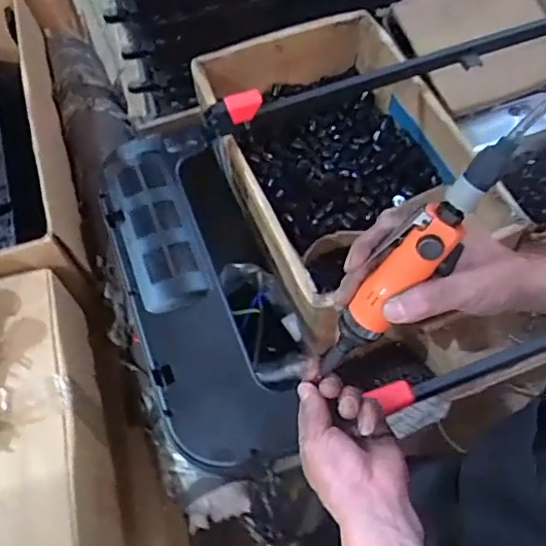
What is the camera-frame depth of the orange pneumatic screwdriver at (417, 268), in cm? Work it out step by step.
Edges: (505, 136), (323, 376)
Real size across the line of sight ≈ 24.3 cm
Size in pixels = √((505 - 323)² + (376 - 136)²) = 301 px
Focal length ≈ 580 px
Depth = focal length × real size / size in pixels = 580 × 24.3 / 301 = 46.8 cm
